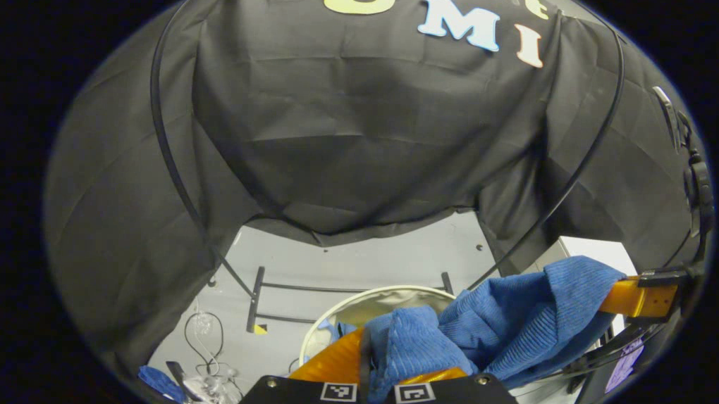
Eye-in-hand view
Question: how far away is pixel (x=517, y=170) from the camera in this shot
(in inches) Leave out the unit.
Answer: 39.6

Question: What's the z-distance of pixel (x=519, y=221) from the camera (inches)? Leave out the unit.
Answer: 41.2

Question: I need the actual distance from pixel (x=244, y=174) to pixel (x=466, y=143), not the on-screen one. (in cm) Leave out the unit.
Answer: 97.3

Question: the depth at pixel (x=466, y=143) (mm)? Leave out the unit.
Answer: 853

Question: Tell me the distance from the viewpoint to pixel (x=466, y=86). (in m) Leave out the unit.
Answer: 0.678

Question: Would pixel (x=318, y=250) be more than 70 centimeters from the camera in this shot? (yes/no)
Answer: yes

